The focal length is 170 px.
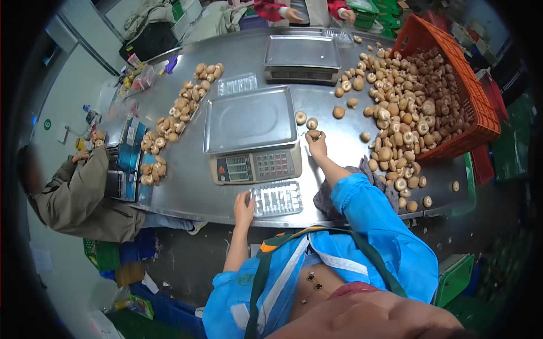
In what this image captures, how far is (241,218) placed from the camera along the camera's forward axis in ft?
1.659

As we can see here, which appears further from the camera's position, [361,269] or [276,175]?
[276,175]

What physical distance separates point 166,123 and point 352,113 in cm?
87.0

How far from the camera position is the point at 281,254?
0.286 meters

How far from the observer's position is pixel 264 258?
29.8 centimetres

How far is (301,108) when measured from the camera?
72.6 cm

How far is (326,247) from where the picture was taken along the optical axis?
0.265m

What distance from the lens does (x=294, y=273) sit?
213mm

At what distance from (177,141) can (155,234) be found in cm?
148.1

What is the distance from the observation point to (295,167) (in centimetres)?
61.1

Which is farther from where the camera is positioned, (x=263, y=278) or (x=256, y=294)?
(x=263, y=278)

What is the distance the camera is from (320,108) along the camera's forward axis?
731 millimetres

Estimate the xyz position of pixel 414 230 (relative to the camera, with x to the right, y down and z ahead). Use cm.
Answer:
(152.4, 73.9, 138.0)

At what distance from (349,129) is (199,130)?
0.671 metres

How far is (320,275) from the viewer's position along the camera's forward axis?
0.228 meters

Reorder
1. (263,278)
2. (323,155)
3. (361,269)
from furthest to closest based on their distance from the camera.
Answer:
(323,155), (263,278), (361,269)

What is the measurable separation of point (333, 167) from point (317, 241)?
255 mm

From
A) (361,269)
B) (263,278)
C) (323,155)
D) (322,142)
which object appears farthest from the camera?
(322,142)

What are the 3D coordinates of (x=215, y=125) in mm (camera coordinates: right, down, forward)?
(-235, -148, 627)

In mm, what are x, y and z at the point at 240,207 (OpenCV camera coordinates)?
(-114, 134, 519)

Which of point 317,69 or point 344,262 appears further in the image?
point 317,69

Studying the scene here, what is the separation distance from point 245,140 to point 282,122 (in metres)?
0.143

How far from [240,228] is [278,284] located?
1.041ft
